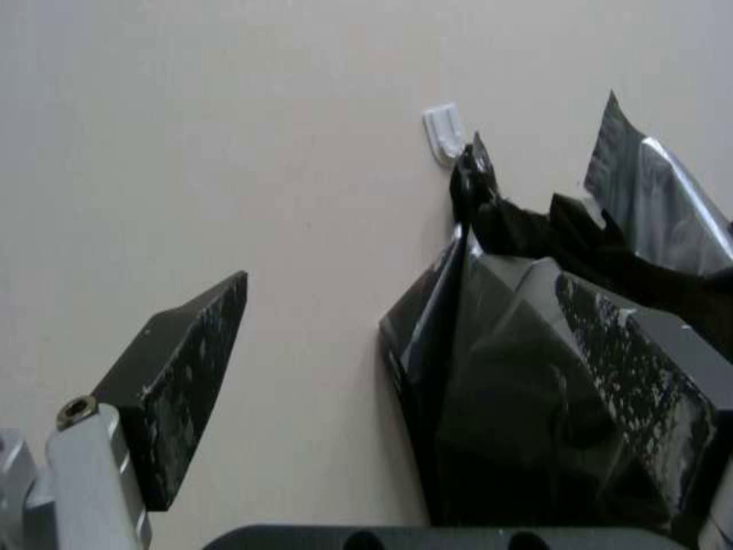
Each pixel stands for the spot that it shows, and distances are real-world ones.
how far apart the spot at (615, 374) and the spot at (385, 246) around 29.7 centimeters
Estimate the real-world distance between the spot at (103, 343) and the spot at (278, 37). around 27.4 centimeters
Work out how far the spot at (179, 124) is from the camera's viewpoint. around 35.3 centimeters
I need the actual distance from the spot at (367, 208) to the spot at (179, 124), not the on-screen one. around 19.1 centimeters
State how much farther from the camera the spot at (290, 139) is than the spot at (103, 343). around 6.1 centimeters
Does the camera see the spot at (615, 374) at a greater distance than the spot at (278, 37)? Yes or no? no
What's the depth to the spot at (367, 208)? around 38.6 centimeters
